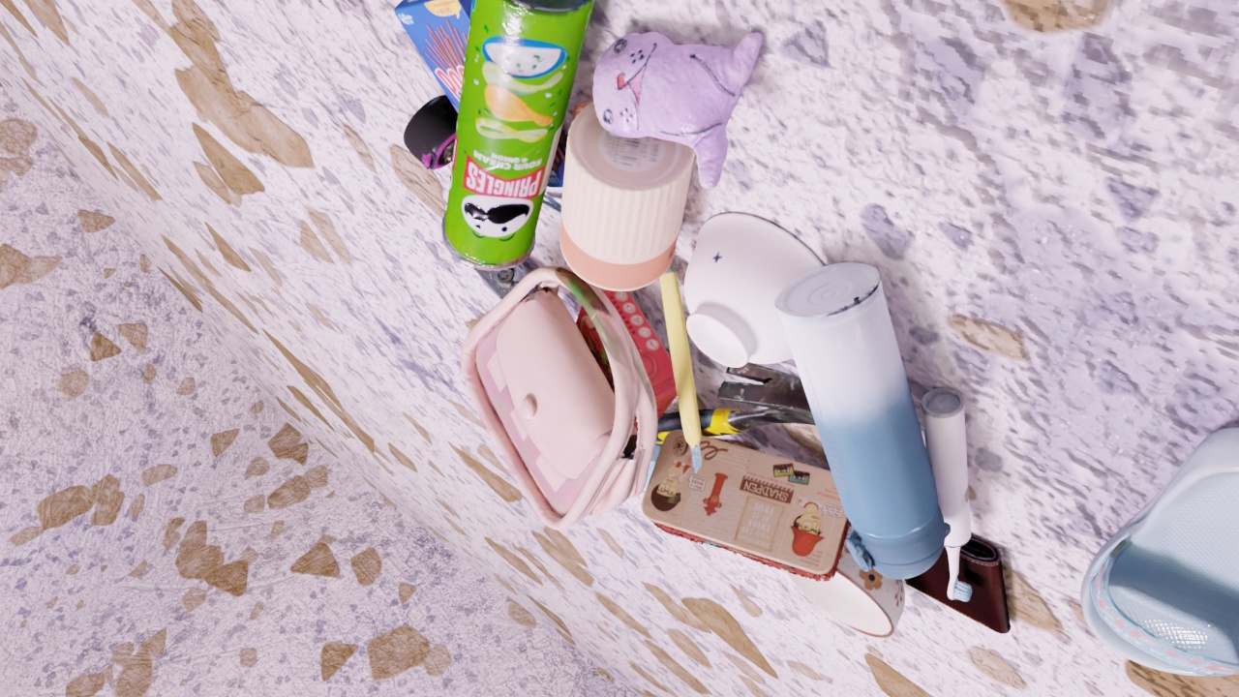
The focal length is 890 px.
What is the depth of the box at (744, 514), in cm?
77.2
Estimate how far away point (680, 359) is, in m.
0.675
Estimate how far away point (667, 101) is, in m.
0.484
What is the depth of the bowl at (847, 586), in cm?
81.0
